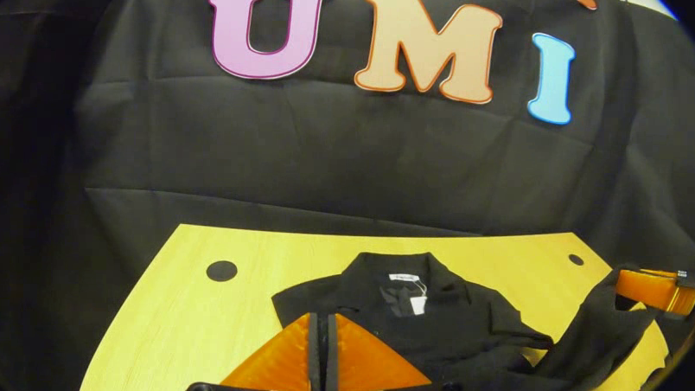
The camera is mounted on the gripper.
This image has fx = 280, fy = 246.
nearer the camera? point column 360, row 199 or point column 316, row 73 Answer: Point column 316, row 73
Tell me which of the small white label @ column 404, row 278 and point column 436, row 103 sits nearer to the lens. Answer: The small white label @ column 404, row 278
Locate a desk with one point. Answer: column 181, row 315
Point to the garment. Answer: column 440, row 315
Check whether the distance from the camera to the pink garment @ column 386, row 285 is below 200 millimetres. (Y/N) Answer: Not in this picture
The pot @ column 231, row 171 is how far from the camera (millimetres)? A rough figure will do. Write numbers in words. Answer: Not in view
